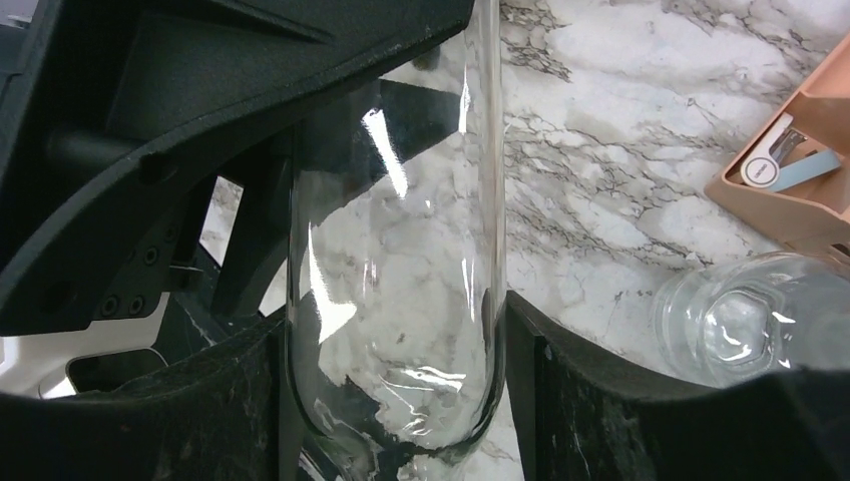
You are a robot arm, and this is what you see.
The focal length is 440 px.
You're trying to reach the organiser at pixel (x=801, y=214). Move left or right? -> right
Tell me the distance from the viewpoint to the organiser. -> approximately 28.3 cm
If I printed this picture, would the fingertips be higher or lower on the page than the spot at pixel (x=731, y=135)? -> lower
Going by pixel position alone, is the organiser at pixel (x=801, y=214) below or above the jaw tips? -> above
